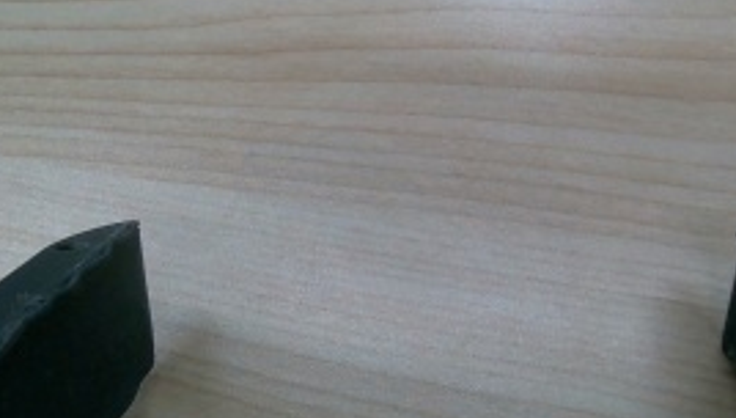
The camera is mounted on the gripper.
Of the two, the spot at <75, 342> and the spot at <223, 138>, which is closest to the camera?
spot at <75, 342>
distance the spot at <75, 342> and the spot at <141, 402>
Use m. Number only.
0.034
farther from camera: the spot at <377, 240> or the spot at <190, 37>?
spot at <190, 37>
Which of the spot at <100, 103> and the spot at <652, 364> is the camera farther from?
spot at <100, 103>
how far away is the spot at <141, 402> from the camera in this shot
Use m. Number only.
0.097
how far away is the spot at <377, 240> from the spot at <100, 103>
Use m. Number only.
0.067
